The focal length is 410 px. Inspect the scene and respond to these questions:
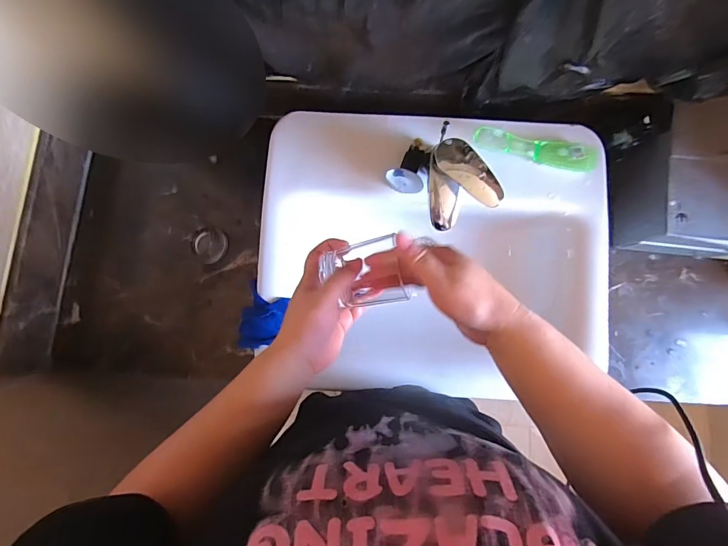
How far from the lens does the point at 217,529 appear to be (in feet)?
0.93

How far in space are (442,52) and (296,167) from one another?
0.890 ft

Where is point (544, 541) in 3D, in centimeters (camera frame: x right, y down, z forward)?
(9.0, 13.3, 20.2)

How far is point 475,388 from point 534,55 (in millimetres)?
441

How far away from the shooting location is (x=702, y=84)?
567 mm

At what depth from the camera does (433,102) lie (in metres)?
0.67

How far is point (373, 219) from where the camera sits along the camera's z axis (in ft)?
2.26

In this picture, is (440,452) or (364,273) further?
(364,273)

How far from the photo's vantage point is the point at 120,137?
2.463 ft

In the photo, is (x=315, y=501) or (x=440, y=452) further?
(x=440, y=452)

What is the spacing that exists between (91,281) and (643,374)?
3.364ft

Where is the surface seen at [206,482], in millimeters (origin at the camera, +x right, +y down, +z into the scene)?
(-130, 173, 337)

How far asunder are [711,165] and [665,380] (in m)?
0.38

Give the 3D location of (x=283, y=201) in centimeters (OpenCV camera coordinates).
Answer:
(-12.9, -11.4, 65.0)

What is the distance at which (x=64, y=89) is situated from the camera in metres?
0.66

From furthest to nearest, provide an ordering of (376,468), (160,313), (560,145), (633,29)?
1. (160,313)
2. (560,145)
3. (633,29)
4. (376,468)

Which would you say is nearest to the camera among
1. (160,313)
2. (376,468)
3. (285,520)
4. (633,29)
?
(285,520)

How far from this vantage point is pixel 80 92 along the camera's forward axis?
678mm

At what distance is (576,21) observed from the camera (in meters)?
0.45

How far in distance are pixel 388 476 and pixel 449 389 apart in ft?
1.21

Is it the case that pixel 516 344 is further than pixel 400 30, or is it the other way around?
pixel 400 30

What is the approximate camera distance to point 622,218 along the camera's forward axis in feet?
2.45

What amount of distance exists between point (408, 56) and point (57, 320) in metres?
0.72
